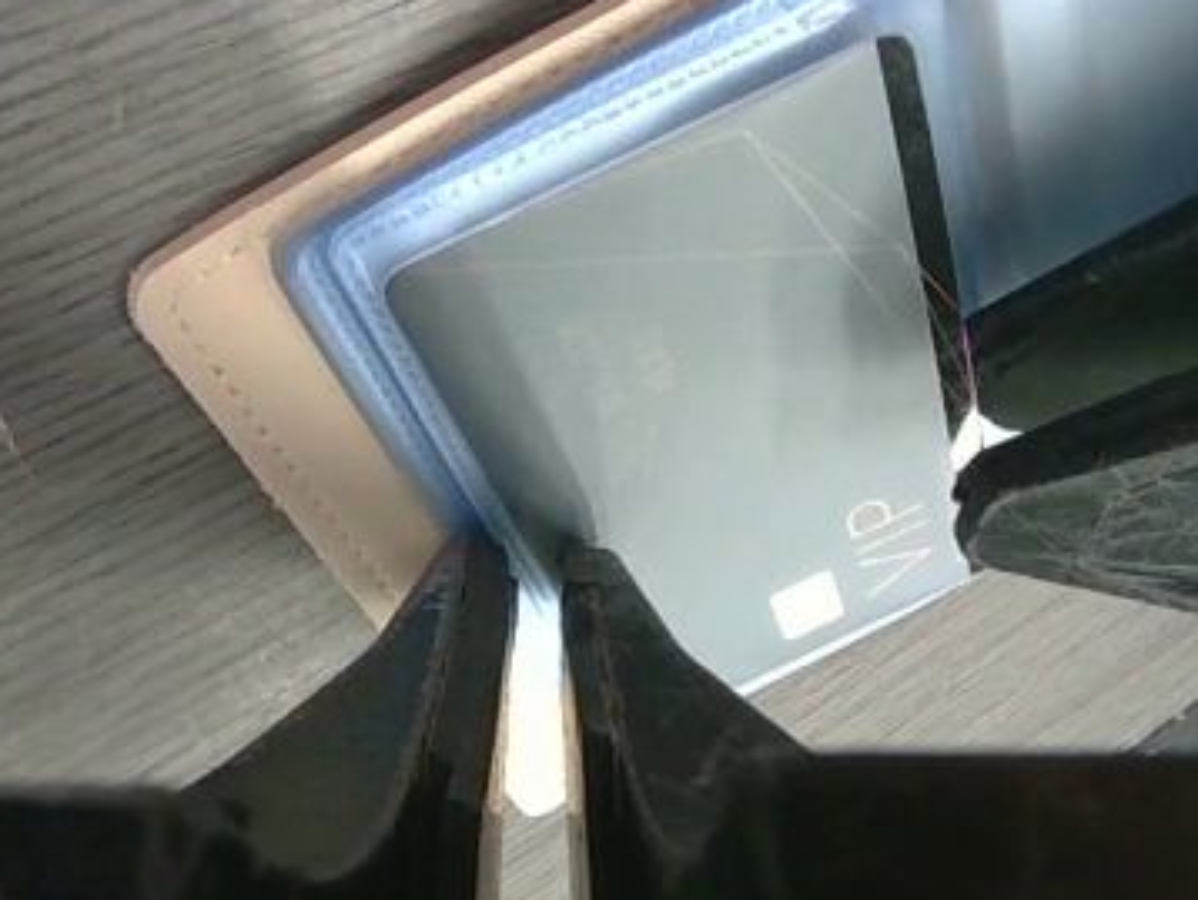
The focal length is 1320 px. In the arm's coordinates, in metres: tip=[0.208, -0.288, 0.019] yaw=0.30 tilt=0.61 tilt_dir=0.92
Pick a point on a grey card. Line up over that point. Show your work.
Grey card: pixel (677, 356)
Spot straight below the gripper: (497, 531)
Gap right in the picture ≈ 0.015 m
Gap up in the picture ≈ 0.025 m
Picture right, in the arm's axes = (cos(yaw), sin(yaw)) = (cos(0.30), sin(0.30)) = (0.955, 0.296)
Picture up, in the arm's axes = (-sin(yaw), cos(yaw)) = (-0.296, 0.955)
Move = gap right · picture right + gap up · picture up = 0.015 · (0.955, 0.296) + 0.025 · (-0.296, 0.955) = (0.007, 0.028) m
Goal = tip + move = (0.208, -0.288) + (0.007, 0.028) = (0.215, -0.260) m
Distance to move = √(0.007² + 0.028²) = 0.029 m
Already lined up (within 0.02 m)? 0.029 ≥ 0.02, so no
